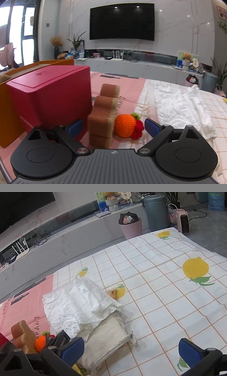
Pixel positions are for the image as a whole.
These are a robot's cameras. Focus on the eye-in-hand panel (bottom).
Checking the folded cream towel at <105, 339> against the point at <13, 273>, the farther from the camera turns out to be the point at <13, 273>.
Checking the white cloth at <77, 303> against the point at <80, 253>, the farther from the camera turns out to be the point at <80, 253>.
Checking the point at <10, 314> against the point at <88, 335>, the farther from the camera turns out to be the point at <10, 314>.
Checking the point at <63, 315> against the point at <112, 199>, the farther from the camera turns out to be the point at <112, 199>.
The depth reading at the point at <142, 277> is 0.407 m.
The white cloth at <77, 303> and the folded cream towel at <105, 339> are 0.088 m apart.
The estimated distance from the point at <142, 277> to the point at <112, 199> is 1.567 m.
